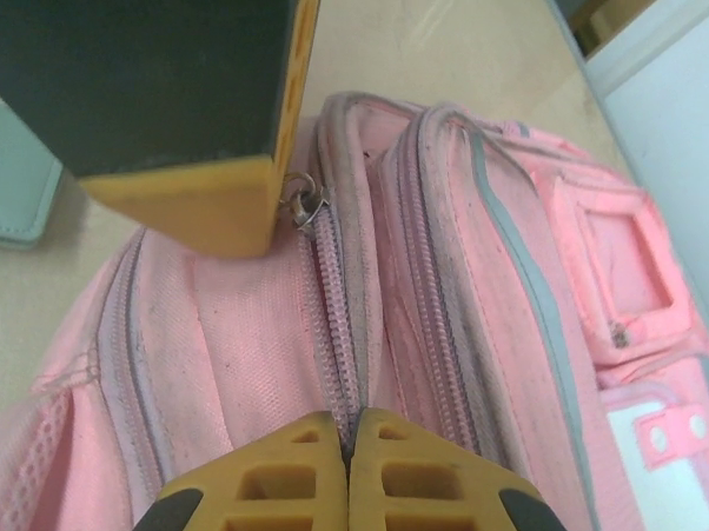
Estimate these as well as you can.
Question: Next: point column 591, row 322 or point column 469, row 433, which is closer to the camera? Tell me briefly.
Answer: Point column 469, row 433, by the look of it.

Question: Between point column 201, row 234 and point column 469, row 433, how far is it? Round it. Tell me briefly.
Answer: Around 7 centimetres, point to point.

Question: Would you say point column 201, row 234 lies more than 4 centimetres from where the camera is? Yes or no?
Answer: Yes.

Question: dist point column 474, row 364 to point column 432, row 351? Round it. Tell me briefly.
Answer: Approximately 1 centimetre.

Question: Tell me the distance from the viewpoint to point column 125, row 316. Round it. Tell me briefly.
Answer: Estimated at 12 centimetres.

Question: Tell me the distance from the viewpoint to point column 474, row 364. Round it. Tell me briefly.
Answer: Depth: 11 centimetres.

Question: What is the true 3D distance from point column 591, row 322 to point column 360, row 31? Round it. Tell me briefly.
Answer: Straight line: 30 centimetres.

